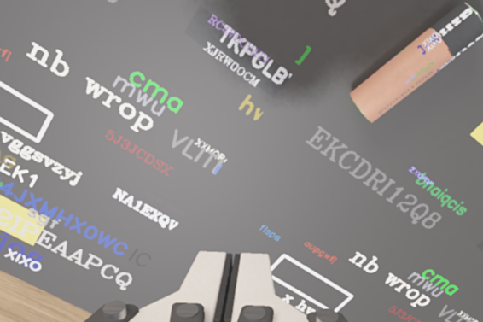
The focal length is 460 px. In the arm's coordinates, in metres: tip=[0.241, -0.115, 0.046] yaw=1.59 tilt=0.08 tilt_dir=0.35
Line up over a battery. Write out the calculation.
Battery: pixel (419, 61)
Where the gripper would land: (247, 151)
Gap right in the image ≈ 0.062 m
Gap up in the image ≈ 0.043 m
Image right, in the arm's axes = (cos(yaw), sin(yaw)) = (cos(1.59), sin(1.59)) = (-0.019, 1.000)
Image up, in the arm's axes = (-sin(yaw), cos(yaw)) = (-1.000, -0.019)
Move = gap right × image right + gap up × image up = 0.062 × (-0.019, 1.000) + 0.043 × (-1.000, -0.019) = (-0.044, 0.061) m
Target = tip + move = (0.241, -0.115) + (-0.044, 0.061) = (0.197, -0.054) m
Length of the move = √((-0.044)² + 0.061²) = 0.075 m
Lined up before moving (within 0.02 m)? 0.075 ≥ 0.02, so no
